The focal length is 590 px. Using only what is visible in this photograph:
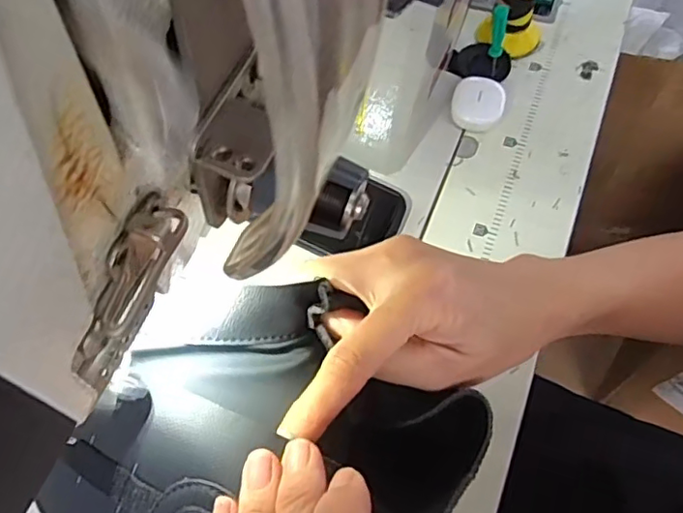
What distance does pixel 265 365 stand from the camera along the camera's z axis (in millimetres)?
250

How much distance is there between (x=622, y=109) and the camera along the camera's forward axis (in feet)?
2.31

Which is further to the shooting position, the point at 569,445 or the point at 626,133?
the point at 626,133

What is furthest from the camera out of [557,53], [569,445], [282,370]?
[557,53]

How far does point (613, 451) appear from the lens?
0.52m

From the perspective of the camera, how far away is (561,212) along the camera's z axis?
48.8 centimetres

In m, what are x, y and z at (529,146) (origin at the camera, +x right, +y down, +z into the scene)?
(0.168, -0.098, 0.526)

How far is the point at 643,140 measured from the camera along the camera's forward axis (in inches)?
29.40

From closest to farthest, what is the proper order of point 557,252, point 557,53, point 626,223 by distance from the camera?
1. point 557,252
2. point 557,53
3. point 626,223

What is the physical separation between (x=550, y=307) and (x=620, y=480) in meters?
0.33

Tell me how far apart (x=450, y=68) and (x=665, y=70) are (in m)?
0.26

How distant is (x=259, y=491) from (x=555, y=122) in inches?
17.83

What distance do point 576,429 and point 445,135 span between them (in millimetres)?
290

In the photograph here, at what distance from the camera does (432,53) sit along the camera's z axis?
0.57m

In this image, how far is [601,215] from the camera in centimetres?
89.8

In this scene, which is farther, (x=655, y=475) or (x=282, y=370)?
(x=655, y=475)

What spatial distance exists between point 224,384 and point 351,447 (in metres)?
0.06

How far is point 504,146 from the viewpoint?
0.53m

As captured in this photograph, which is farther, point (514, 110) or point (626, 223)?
point (626, 223)

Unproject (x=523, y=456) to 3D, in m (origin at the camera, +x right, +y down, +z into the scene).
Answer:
(0.166, 0.182, 0.536)

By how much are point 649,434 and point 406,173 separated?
33.0cm

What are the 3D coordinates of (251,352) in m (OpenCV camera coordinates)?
(-0.039, 0.041, 0.252)

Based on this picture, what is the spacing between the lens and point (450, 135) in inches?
21.01
